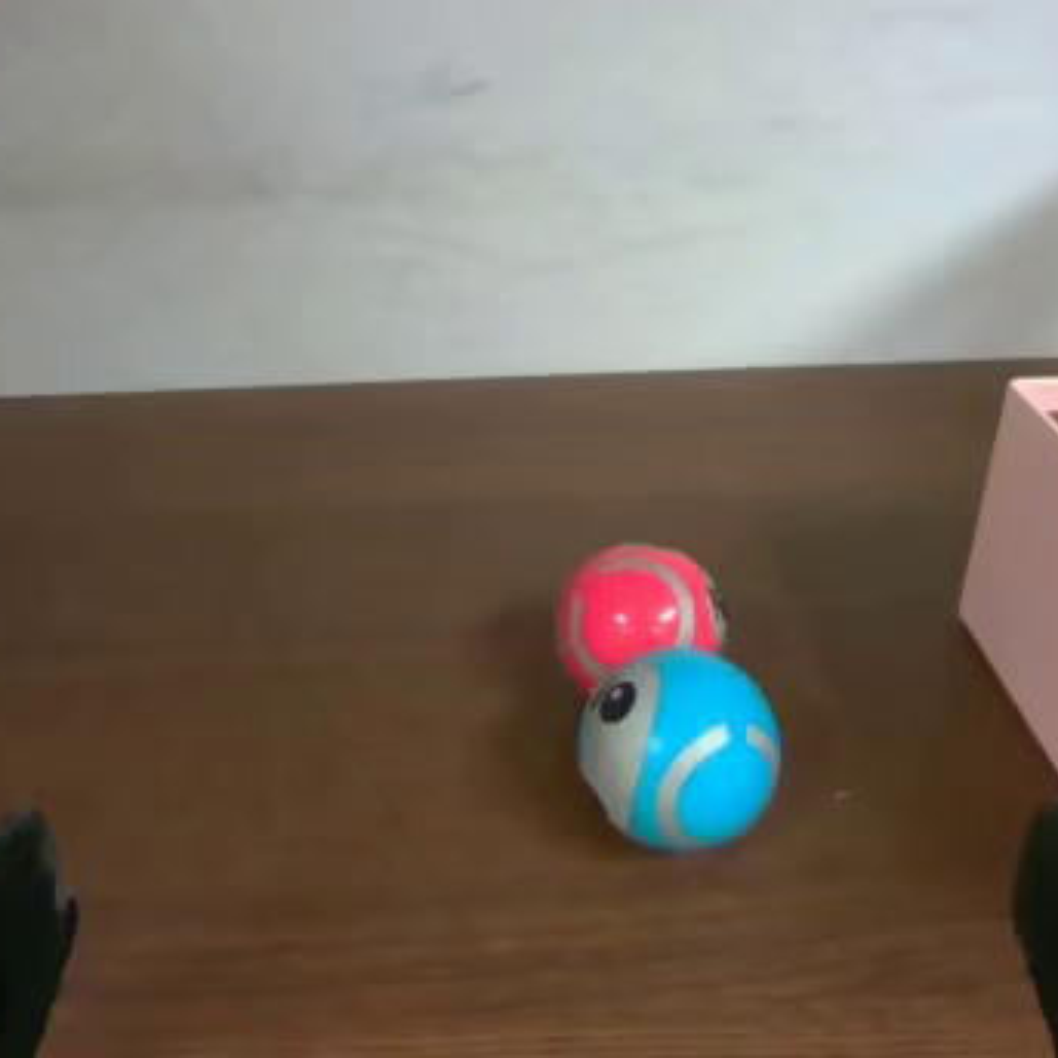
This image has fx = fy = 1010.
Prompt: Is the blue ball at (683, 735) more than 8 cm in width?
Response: nope

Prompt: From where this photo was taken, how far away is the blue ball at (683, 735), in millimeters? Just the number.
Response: 275

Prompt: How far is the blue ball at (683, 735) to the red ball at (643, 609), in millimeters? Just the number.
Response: 61

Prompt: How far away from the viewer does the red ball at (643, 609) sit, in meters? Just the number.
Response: 0.328

